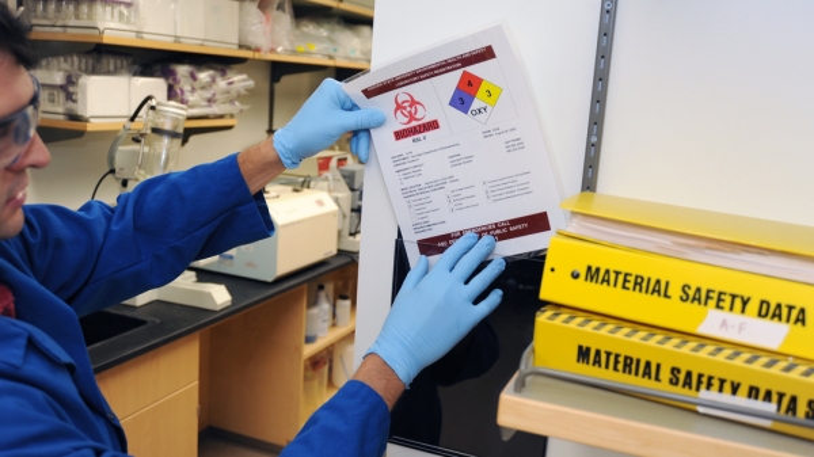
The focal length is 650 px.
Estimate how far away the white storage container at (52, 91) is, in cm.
204.7
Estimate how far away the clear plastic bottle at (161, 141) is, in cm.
213.3
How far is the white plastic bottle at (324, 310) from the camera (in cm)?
294.3
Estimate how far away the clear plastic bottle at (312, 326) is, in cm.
287.3
